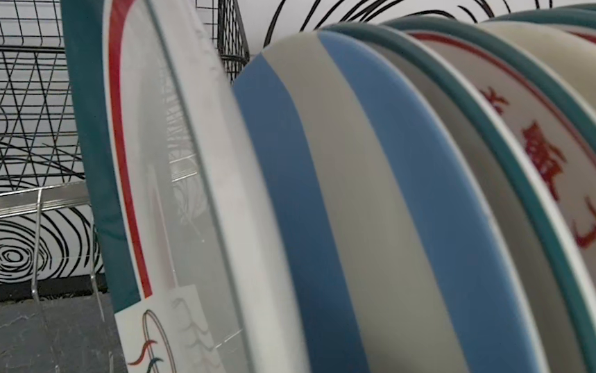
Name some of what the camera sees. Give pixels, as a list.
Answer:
- green-rimmed plate (154, 136)

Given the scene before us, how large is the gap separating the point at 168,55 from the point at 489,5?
1.520ft

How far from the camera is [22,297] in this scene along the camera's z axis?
1.852ft

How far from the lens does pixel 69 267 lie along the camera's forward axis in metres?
0.595

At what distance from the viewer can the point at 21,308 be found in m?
0.541

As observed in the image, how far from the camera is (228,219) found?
67 millimetres

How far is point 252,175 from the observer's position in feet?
0.228

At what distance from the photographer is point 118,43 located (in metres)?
0.158

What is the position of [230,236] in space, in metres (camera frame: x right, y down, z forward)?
(-0.010, 0.006, 0.067)

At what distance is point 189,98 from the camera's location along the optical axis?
0.071m

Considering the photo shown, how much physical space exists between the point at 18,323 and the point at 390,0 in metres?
0.511

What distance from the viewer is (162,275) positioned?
0.207m

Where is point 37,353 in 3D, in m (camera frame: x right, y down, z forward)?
(-0.275, 0.162, 0.511)
